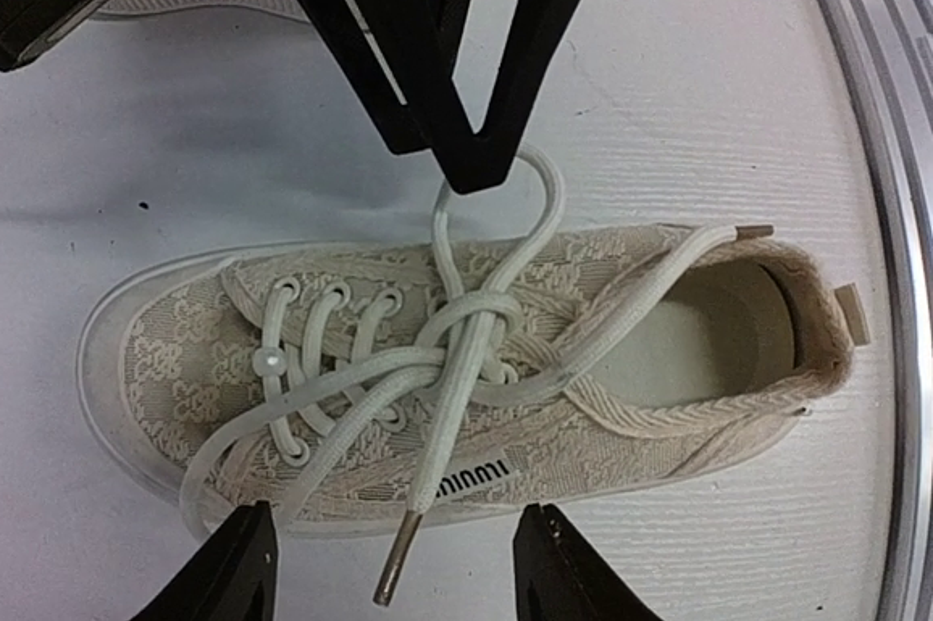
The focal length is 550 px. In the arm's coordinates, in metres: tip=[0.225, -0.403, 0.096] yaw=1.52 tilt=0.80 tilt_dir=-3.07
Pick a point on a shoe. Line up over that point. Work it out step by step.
Shoe: at (546, 413)
Spot straight below the gripper: (422, 505)
Gap right in the image ≈ 0.029 m
Gap up in the image ≈ 0.021 m
Image right, in the arm's axes = (cos(yaw), sin(yaw)) = (cos(1.52), sin(1.52)) = (0.051, 0.999)
Image up, in the arm's axes = (-sin(yaw), cos(yaw)) = (-0.999, 0.051)
Move = gap right × image right + gap up × image up = 0.029 × (0.051, 0.999) + 0.021 × (-0.999, 0.051) = (-0.019, 0.030) m
Goal = tip + move = (0.225, -0.403) + (-0.019, 0.030) = (0.206, -0.373) m
Distance to move = √((-0.019)² + 0.030²) = 0.036 m
Lined up before the move (within 0.02 m)? 0.036 ≥ 0.02, so no
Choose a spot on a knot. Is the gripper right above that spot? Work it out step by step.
Knot: at (473, 325)
Spot straight below the gripper: (422, 505)
Gap right in the image ≈ 0.013 m
Gap up in the image ≈ 0.041 m
Image right, in the arm's axes = (cos(yaw), sin(yaw)) = (cos(1.52), sin(1.52)) = (0.051, 0.999)
Image up, in the arm's axes = (-sin(yaw), cos(yaw)) = (-0.999, 0.051)
Move = gap right × image right + gap up × image up = 0.013 × (0.051, 0.999) + 0.041 × (-0.999, 0.051) = (-0.040, 0.015) m
Goal = tip + move = (0.225, -0.403) + (-0.040, 0.015) = (0.185, -0.388) m
Distance to move = √((-0.040)² + 0.015²) = 0.043 m
Lined up (within 0.02 m)? 0.043 ≥ 0.02, so no
